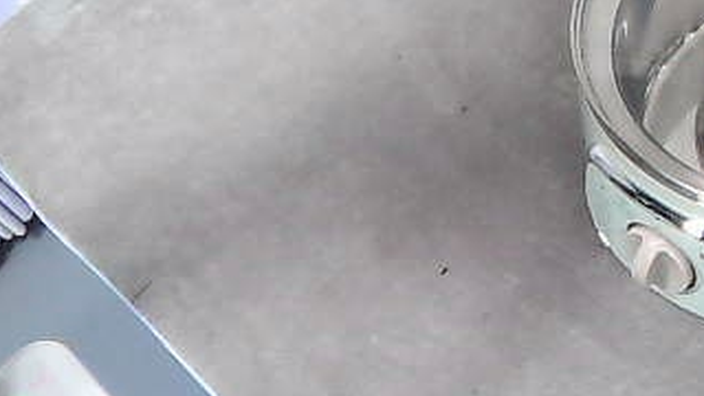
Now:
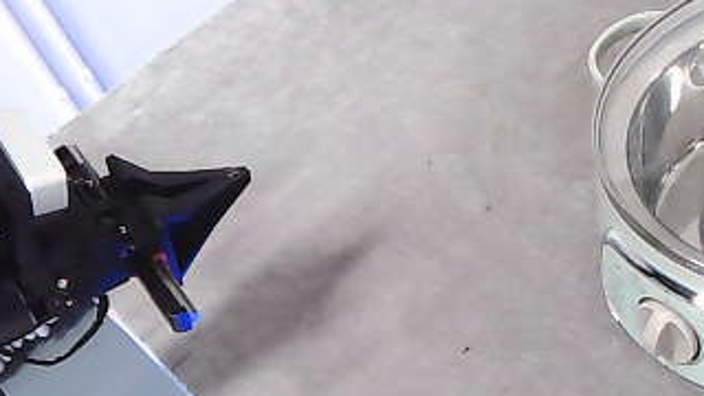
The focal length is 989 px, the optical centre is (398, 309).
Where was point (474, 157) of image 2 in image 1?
[447, 49]
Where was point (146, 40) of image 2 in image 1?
out of view
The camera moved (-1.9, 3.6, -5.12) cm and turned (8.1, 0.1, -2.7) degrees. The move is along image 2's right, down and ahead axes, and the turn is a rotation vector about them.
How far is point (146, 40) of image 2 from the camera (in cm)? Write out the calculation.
In image 1: out of view, so can't triangulate
Estimated depth ≈ 157.9 cm
